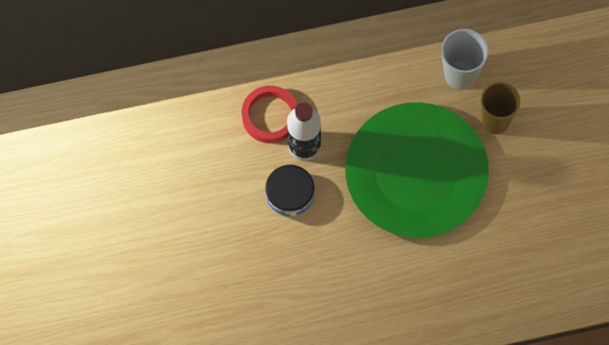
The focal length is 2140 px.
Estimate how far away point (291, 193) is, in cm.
366.6
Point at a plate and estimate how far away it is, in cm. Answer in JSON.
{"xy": [416, 169], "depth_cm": 371.1}
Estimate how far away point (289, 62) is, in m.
4.517
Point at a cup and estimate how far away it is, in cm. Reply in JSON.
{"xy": [499, 106], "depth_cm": 373.3}
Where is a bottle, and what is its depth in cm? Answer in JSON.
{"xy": [304, 132], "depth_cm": 360.0}
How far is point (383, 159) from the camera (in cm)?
371.7
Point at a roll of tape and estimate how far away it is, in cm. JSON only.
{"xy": [253, 100], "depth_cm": 373.9}
